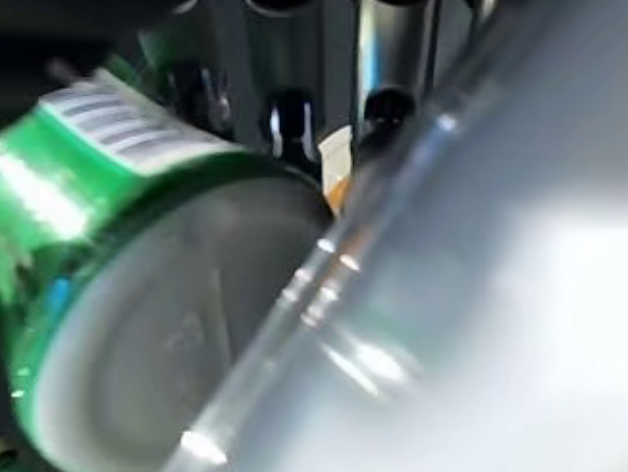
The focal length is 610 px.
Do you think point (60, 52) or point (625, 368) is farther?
point (625, 368)

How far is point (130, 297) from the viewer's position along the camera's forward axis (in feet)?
0.275

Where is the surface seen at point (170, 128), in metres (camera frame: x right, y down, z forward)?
(-0.022, -0.017, 0.094)

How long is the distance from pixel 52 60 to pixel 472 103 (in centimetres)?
6.5

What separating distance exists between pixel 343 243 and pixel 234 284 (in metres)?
0.021

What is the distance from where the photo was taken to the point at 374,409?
106 millimetres

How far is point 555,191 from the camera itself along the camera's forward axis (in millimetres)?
99

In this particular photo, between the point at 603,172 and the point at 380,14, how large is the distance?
0.046 meters

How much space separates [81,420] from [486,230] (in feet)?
0.229

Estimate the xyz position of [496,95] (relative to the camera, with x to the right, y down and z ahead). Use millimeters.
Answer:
(30, -23, 101)

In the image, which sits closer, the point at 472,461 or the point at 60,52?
the point at 60,52

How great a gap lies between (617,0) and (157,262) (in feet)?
0.268

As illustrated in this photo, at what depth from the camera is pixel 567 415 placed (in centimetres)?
10.0

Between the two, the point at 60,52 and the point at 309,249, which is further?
the point at 309,249

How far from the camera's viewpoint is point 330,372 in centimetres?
10.9

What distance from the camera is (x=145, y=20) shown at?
0.068 meters

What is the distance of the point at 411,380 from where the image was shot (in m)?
0.106

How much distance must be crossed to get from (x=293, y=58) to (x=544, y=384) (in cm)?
7.3

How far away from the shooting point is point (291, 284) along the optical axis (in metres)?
0.103

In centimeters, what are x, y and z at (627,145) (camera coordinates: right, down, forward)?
(5.0, -1.4, 9.6)

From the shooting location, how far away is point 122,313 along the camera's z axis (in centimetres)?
8.5
